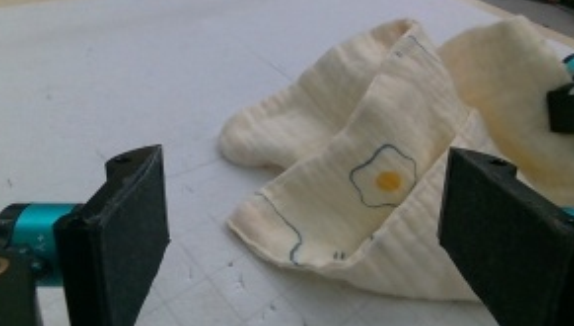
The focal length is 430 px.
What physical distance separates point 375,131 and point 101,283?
0.142 metres

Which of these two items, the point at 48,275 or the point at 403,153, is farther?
the point at 403,153

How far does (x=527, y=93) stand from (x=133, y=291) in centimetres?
20.1

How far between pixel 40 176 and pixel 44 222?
0.144 metres

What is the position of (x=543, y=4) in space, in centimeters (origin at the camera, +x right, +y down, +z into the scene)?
(173.7, -107.4, 297.0)

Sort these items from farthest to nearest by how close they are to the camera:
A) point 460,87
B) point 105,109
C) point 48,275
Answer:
point 105,109 > point 460,87 > point 48,275

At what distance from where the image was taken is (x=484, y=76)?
214mm

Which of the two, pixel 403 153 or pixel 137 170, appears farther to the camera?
pixel 403 153

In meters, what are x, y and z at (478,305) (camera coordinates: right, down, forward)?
(0.082, 0.061, 0.190)

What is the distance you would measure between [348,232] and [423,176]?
42mm

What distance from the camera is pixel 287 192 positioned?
0.665ft

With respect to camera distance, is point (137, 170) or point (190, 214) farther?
point (190, 214)

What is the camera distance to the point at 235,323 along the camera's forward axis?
0.162 meters

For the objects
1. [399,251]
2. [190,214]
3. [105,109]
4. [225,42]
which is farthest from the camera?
[225,42]

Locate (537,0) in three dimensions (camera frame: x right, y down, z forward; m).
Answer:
(1.717, -1.114, 3.003)

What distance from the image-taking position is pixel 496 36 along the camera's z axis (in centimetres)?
21.0

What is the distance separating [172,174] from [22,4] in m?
0.230

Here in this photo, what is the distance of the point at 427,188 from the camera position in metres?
0.178

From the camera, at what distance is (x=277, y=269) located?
0.184 m

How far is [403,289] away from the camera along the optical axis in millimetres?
180

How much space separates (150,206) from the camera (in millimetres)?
89

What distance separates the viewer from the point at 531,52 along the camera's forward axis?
0.205 meters

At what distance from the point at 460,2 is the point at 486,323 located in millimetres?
441
